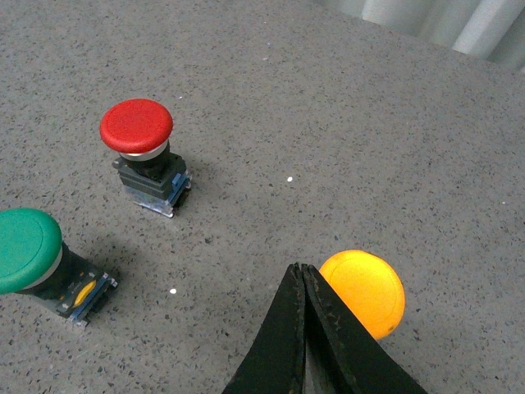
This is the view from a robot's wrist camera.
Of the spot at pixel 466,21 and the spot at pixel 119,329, the spot at pixel 119,329 is lower.
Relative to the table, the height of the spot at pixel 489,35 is two centimetres.
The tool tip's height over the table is twelve centimetres.
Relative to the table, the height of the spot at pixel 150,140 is eight centimetres.
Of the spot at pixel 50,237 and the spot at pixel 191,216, the spot at pixel 50,237 is higher.
